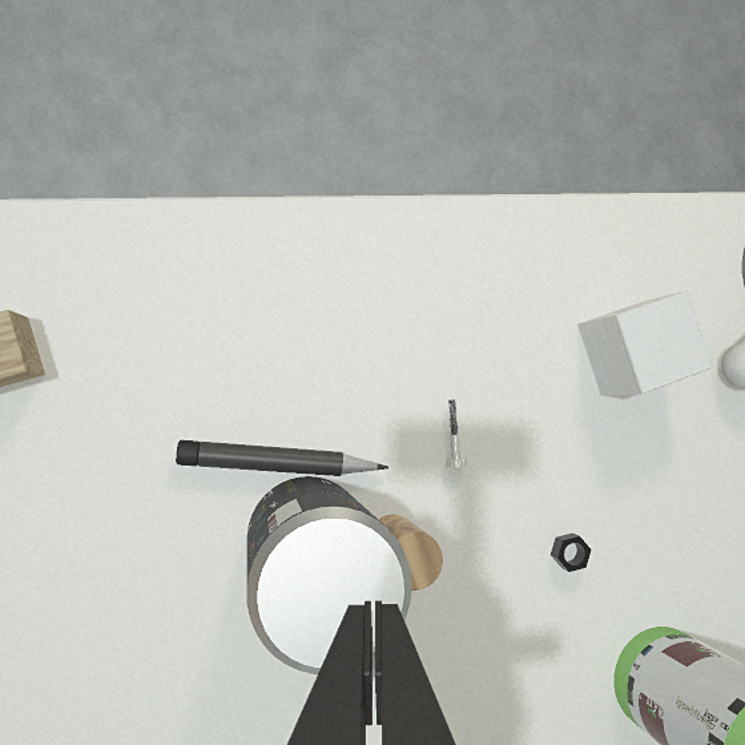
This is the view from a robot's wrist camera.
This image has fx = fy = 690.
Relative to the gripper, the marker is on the left.
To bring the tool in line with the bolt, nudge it right.
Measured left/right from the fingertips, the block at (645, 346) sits 15.0 centimetres to the right.
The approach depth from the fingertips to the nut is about 21.1 centimetres.
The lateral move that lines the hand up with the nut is 12.3 centimetres to the right.
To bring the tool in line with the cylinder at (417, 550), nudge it right.
